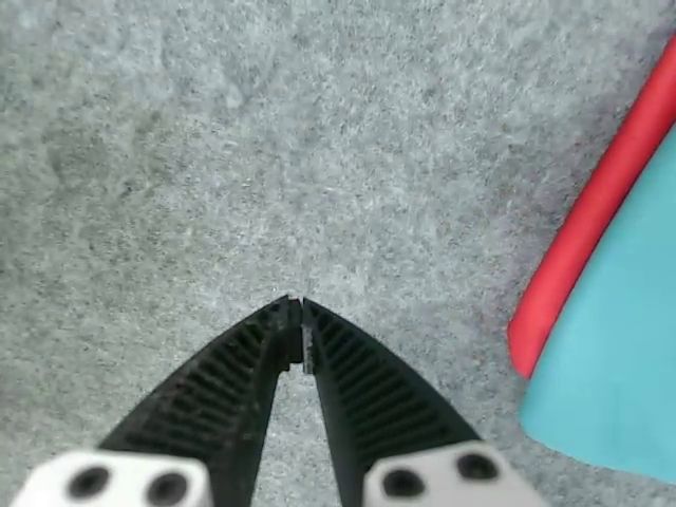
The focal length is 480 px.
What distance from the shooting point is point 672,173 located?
0.141m

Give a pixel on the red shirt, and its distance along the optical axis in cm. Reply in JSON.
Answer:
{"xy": [592, 211], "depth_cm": 16.1}

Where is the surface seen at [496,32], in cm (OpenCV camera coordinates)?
(5.2, -6.8, 15.2)

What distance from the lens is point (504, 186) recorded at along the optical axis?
0.171 meters

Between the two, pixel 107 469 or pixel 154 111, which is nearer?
pixel 107 469

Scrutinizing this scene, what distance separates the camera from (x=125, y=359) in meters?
0.211

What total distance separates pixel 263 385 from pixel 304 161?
9.0cm

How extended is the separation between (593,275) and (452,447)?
10.0 centimetres

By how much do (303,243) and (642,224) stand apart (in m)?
0.112

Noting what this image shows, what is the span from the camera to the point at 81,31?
0.157m

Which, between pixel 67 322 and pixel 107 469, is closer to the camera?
pixel 107 469

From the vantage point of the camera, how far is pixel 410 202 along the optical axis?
0.175 metres

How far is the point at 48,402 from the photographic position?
0.223 m

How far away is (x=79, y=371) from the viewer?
0.215 meters

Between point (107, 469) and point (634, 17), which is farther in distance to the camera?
point (634, 17)

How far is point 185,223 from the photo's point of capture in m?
0.183

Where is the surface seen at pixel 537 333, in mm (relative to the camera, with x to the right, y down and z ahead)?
(74, 31, 174)

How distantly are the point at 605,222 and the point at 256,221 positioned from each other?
0.121 meters
